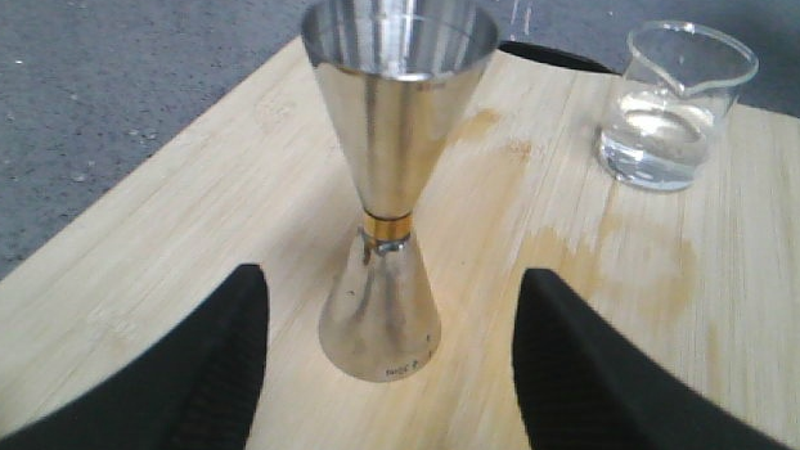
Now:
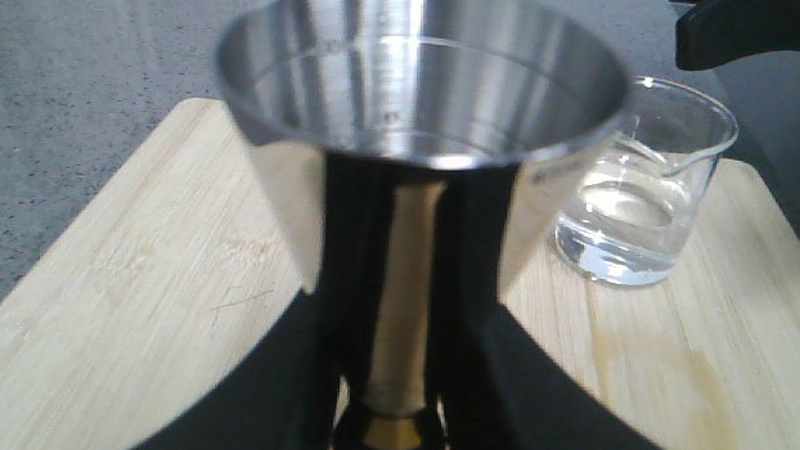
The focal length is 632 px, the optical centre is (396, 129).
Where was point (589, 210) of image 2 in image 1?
[632, 128]
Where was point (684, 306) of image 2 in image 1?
[691, 211]
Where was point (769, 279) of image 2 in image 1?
[780, 208]
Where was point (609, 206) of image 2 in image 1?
[651, 129]
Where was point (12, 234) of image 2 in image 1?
[204, 84]
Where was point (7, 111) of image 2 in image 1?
[208, 2]
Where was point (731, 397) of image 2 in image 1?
[700, 274]
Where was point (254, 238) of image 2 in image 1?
hidden
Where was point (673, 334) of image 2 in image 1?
[672, 227]
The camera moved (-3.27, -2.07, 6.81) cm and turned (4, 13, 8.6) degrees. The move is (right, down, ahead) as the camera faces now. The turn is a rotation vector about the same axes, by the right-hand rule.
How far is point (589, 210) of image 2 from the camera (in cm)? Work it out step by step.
Match in image 1: (632, 128)
Lens distortion: small
With the camera's turn undone = (632, 128) rotated by (-4, -13, -8.6) degrees = (480, 148)
Parallax in x = 480 - 589 = -109 px
Pixels from centre = 480 - 396 = 84 px
Depth = (focal length * move right - pixels from centre * move ahead) / parallax = (632 * (-3.27) - 84 * 6.81) / (-109) = (-2066.64 - 572.04) / (-109) = -2638.68 / (-109) = 24.2 cm
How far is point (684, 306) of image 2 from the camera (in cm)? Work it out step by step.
Match in image 1: (691, 211)
Lens distortion: small
With the camera's turn undone = (691, 211) rotated by (-4, -13, -8.6) degrees = (544, 216)
Parallax in x = 544 - 684 = -140 px
Pixels from centre = 544 - 396 = 148 px
Depth = (focal length * move right - pixels from centre * move ahead) / parallax = (632 * (-3.27) - 148 * 6.81) / (-140) = (-2066.64 - 1007.88) / (-140) = -3074.52 / (-140) = 22.0 cm
